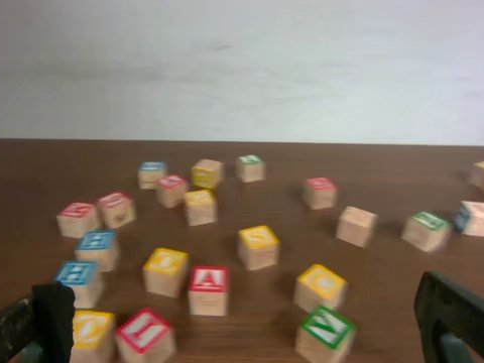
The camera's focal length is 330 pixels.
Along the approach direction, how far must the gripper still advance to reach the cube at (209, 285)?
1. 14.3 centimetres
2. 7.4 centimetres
1.
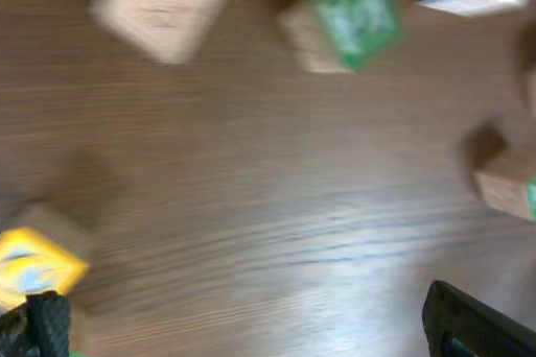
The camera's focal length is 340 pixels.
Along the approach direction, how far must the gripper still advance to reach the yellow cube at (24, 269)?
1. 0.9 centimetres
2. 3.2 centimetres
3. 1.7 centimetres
2.
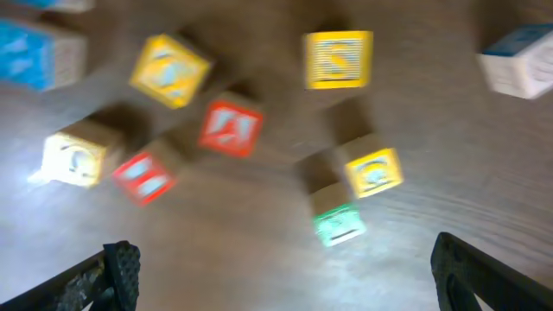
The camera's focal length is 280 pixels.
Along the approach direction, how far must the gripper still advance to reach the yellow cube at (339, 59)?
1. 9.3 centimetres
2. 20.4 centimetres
1.
